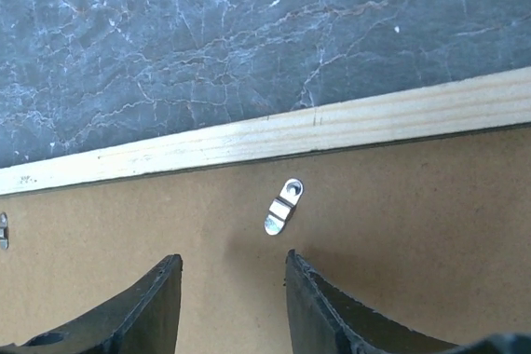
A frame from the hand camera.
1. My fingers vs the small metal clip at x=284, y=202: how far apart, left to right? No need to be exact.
right: 2 centimeters
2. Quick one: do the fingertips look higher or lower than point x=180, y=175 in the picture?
lower
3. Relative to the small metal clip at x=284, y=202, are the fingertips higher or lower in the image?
lower
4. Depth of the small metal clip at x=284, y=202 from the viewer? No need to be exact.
16 centimeters
